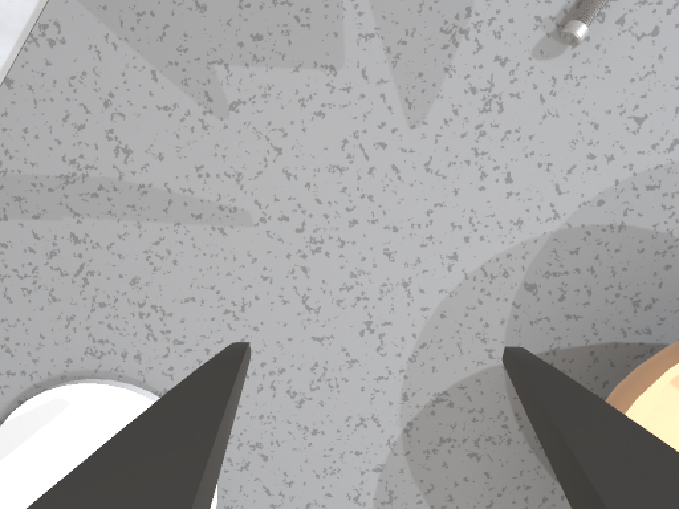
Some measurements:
camera depth of the bolt near x=578, y=25	13.5 cm
range to the point at x=495, y=355	16.1 cm
distant one of the point at x=549, y=3, the coaster near x=62, y=434	the coaster near x=62, y=434
straight-line distance the bolt near x=578, y=25 to the coaster near x=62, y=434	24.4 cm
the point at x=60, y=47 depth value	14.8 cm
depth of the point at x=427, y=134	14.9 cm
the point at x=134, y=53 distance from viewpoint	14.8 cm
